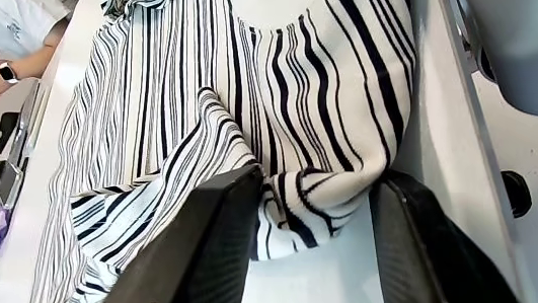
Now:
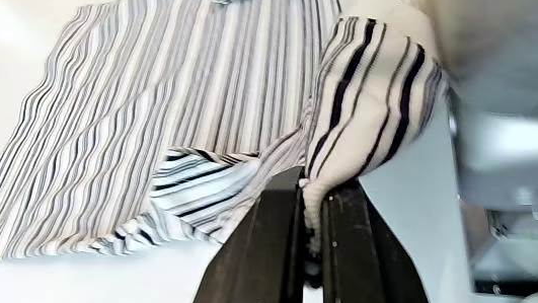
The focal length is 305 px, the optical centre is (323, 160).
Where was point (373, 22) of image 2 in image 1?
moved
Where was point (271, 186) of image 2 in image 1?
on the gripper
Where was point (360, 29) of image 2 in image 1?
moved
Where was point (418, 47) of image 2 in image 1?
moved
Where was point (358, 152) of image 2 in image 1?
moved
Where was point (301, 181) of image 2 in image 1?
moved
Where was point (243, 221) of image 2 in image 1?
on the gripper
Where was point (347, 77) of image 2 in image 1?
moved
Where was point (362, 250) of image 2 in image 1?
on the gripper
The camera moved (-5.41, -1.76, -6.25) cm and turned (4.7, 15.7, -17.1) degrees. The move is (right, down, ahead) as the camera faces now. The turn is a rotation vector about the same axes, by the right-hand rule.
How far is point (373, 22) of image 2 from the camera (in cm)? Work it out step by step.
Same point in image 1: it moved, so can't triangulate
Depth ≈ 9.6 cm
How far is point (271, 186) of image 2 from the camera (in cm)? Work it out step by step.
Same point in image 1: it moves with the camera, so can't triangulate
Depth ≈ 7.6 cm
